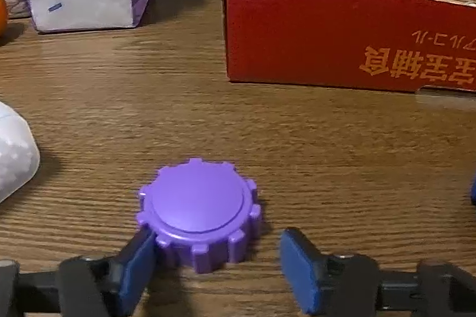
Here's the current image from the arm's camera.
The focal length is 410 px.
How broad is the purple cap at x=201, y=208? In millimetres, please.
43 millimetres
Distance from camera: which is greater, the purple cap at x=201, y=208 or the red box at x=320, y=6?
the red box
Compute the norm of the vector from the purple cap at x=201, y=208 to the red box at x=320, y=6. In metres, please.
0.139 metres
